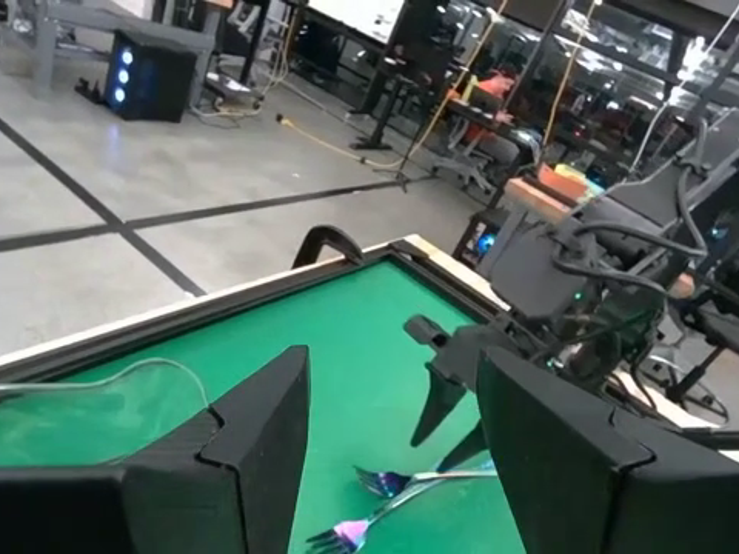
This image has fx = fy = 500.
Prompt: The spot at (137, 214) is how far from the camera? Tell me briefly.
Response: Close to 221 cm.

Prompt: Need the closer of the spot at (82, 51) and the spot at (300, 162) to the camera. Tell me briefly.
Response: The closer one is the spot at (82, 51).

Prompt: What is the depth value of the spot at (176, 45)? Tell me briefly.
Response: It's 309 cm away.

Prompt: Can you tell me whether the spot at (213, 93) or the spot at (125, 243) is closer to the camera? Tell me briefly.
Response: Looks like the spot at (125, 243).

Prompt: Depth reading at the spot at (45, 334)? Tell me briefly.
Response: Around 146 cm.

